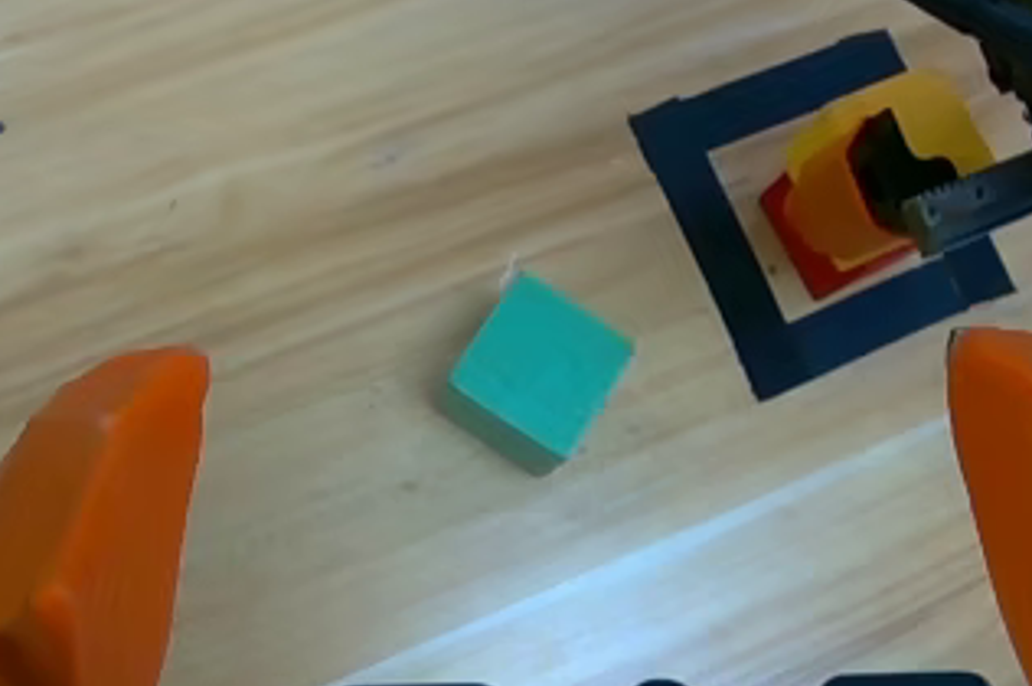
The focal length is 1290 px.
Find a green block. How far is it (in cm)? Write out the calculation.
Location: (540, 370)
Opposite edges: (478, 337), (594, 415)
Size in the image = √((594 − 478)² + (415 − 337)²) = 140 px
Real size ≈ 3.9 cm
Depth = focal length × real size ÷ size in the image = 1290 × 3.9 ÷ 140 = 35.9 cm
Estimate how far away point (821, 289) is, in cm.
41.7
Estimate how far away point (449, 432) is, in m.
0.392
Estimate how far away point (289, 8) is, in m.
0.419
